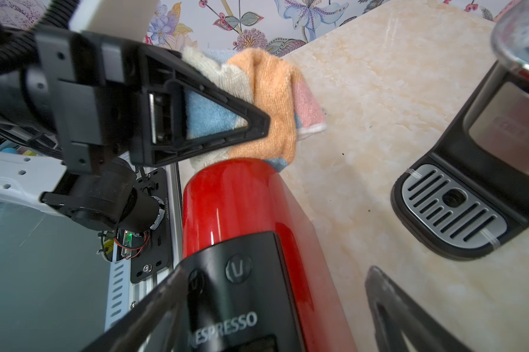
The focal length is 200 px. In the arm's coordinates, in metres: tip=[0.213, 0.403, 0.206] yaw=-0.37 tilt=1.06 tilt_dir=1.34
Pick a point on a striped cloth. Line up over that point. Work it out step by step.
Striped cloth: pixel (272, 99)
Going straight down, the gripper lands at: (277, 280)
Gap right in the picture: about 0.002 m
Gap up in the picture: about 0.092 m
Picture right, in the arm's axes = (cos(yaw), sin(yaw)) = (cos(-0.37), sin(-0.37)) = (0.932, -0.362)
Picture up, in the arm's axes = (-sin(yaw), cos(yaw)) = (0.362, 0.932)
Move = gap right * picture right + gap up * picture up = 0.002 * (0.932, -0.362) + 0.092 * (0.362, 0.932) = (0.035, 0.085) m
Target = tip + move = (0.213, 0.403) + (0.035, 0.085) = (0.248, 0.488) m
Distance to move = sqrt(0.035^2 + 0.085^2) = 0.092 m
Lined up to begin with (within 0.02 m)? 0.092 >= 0.02, so no
